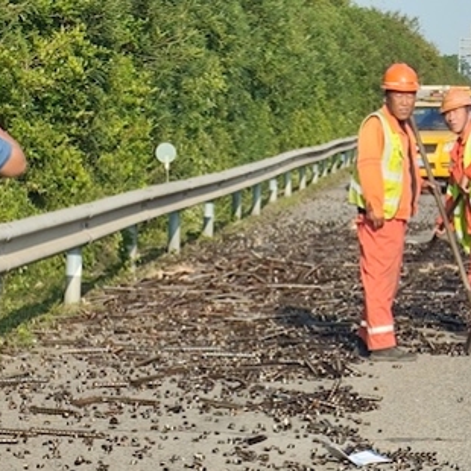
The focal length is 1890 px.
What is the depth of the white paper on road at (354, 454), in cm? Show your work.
Edge pixels: (324, 446), (391, 460)
Physical size ≈ 30.8 cm
Size in the image = √((391 - 324)² + (460 - 446)²) = 68 px
Depth = focal length × physical size / size in the image = 1890 × 30.8 / 68 = 856.1 cm
